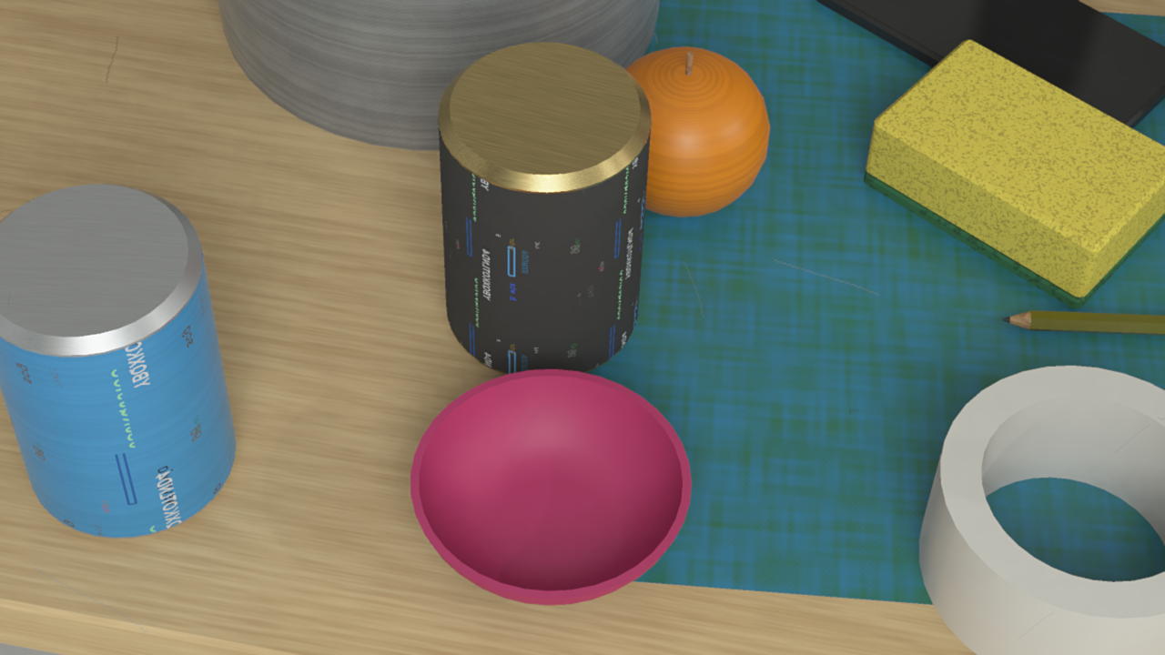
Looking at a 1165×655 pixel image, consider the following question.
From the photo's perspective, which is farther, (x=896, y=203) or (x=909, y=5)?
(x=909, y=5)

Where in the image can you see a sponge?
(1019, 172)

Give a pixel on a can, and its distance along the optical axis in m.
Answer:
[543,206], 0.686 m

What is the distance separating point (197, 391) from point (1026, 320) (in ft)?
1.041

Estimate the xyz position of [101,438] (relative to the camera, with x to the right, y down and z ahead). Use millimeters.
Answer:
(-158, 37, 664)

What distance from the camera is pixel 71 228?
0.660 metres

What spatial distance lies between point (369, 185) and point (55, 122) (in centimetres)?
13.7

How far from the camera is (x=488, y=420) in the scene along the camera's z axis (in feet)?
2.391

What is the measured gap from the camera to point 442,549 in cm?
67.9

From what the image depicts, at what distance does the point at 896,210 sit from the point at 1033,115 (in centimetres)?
6.6

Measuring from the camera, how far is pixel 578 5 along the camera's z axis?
80.4cm

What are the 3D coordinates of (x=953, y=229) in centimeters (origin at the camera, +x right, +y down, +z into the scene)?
(14.8, -3.9, 81.2)

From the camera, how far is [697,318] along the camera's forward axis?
785mm

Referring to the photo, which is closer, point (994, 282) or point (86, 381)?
point (86, 381)

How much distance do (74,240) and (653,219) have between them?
252 millimetres

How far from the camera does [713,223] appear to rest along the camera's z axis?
81.8 cm

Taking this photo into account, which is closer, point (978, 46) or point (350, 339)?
point (350, 339)

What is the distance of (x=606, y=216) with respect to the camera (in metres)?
0.700

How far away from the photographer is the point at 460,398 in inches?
28.35
